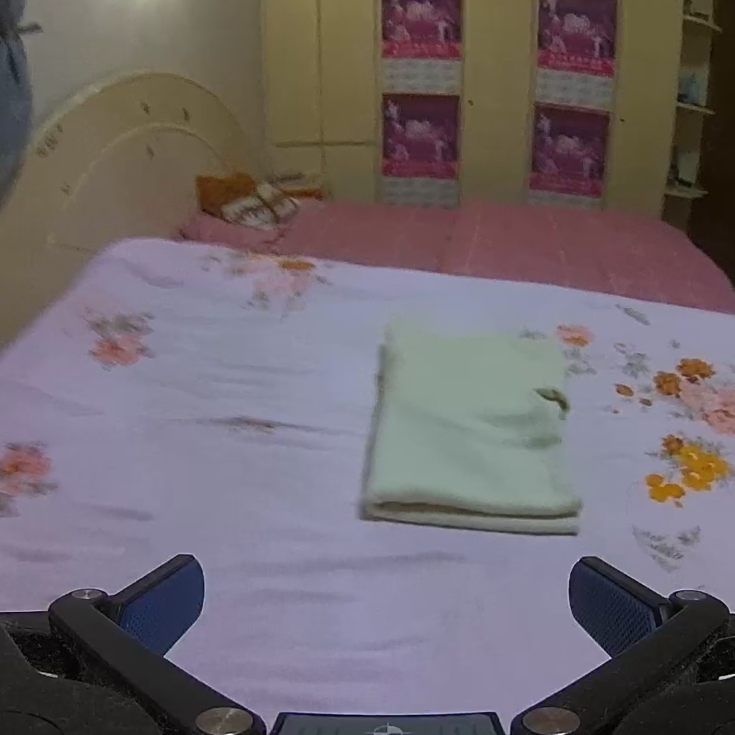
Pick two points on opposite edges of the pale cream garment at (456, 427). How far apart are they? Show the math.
Actual size ~ 19.0 cm
Endpoints: (372, 420), (562, 436)
Size in the image = sqrt((562 - 372)**2 + (436 - 420)**2) = 191 px
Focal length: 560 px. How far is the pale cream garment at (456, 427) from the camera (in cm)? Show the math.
Distance = focal length * actual size / size in the image = 560 * 19.0 / 191 = 55.7 cm
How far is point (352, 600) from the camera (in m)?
0.392
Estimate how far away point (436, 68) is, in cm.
228.6
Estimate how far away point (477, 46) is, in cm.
219.3
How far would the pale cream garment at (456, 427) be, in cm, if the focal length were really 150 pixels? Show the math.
Distance = focal length * actual size / size in the image = 150 * 19.0 / 191 = 14.9 cm
